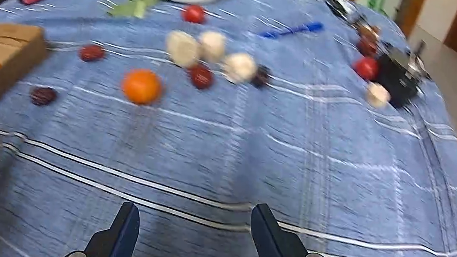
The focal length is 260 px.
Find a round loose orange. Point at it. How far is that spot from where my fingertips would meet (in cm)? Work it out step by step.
Where the fingertips would meet: at (195, 211), depth ~ 12.9 cm
Round loose orange: at (141, 86), depth ~ 21.2 cm
Ahead = object depth - fingertip depth = 21.2 - 12.9 = 8.3 cm
Right of the fingertips ~ -4.5 cm
Down from the fingertips ~ -8.3 cm
Total distance = sqrt(ahead**2 + right**2 + down**2) = sqrt(8.3**2 + (-4.5)**2 + (-8.3)**2) = 12.6 cm
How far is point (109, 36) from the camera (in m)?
0.303
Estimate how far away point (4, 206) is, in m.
0.160
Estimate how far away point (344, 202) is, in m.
0.171
